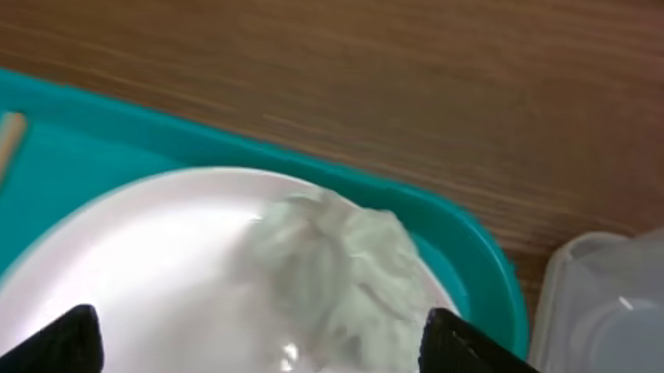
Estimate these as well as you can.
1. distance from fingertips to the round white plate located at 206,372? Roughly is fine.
10 centimetres
